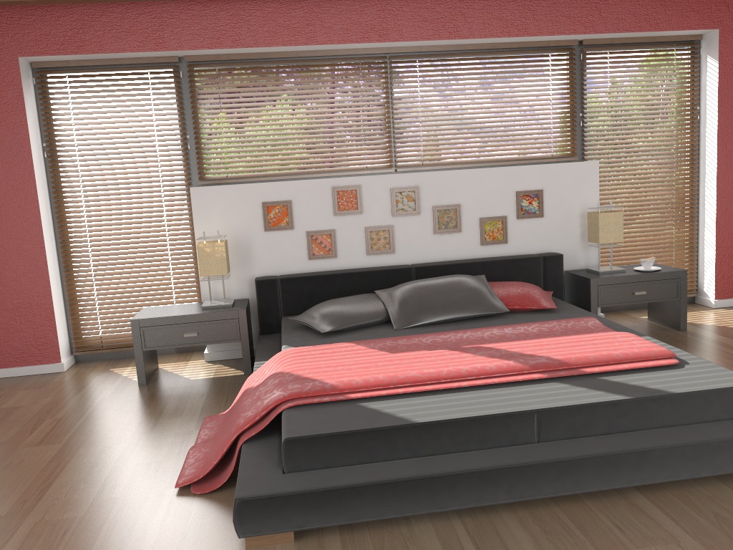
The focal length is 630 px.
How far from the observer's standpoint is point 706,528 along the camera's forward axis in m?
2.03

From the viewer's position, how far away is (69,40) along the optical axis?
412 centimetres

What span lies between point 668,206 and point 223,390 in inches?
145

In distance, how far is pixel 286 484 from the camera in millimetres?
2122

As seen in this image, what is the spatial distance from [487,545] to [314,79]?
11.5ft

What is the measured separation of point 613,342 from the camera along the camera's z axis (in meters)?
2.93

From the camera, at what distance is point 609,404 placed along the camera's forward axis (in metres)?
2.34

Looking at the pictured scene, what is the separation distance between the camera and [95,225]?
447 cm

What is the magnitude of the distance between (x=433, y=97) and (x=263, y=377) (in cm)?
264

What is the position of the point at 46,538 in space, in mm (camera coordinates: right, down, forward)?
(-1129, 929, 2242)

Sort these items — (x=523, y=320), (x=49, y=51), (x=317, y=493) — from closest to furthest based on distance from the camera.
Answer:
1. (x=317, y=493)
2. (x=523, y=320)
3. (x=49, y=51)

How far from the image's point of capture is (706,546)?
1.94 metres

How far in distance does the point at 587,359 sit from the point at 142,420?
7.38ft

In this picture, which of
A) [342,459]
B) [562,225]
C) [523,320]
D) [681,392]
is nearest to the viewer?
[342,459]

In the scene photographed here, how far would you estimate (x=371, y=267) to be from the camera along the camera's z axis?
4.37m

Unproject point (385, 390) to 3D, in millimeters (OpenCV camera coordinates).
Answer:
(77, 466, 2561)

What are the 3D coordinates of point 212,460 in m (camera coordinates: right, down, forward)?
(-0.62, 0.75, 2.55)

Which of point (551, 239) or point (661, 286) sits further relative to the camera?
point (551, 239)

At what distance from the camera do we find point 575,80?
15.8ft

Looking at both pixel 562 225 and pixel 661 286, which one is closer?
pixel 661 286

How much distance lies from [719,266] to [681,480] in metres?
3.16

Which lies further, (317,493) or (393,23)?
(393,23)

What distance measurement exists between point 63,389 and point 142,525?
6.67ft
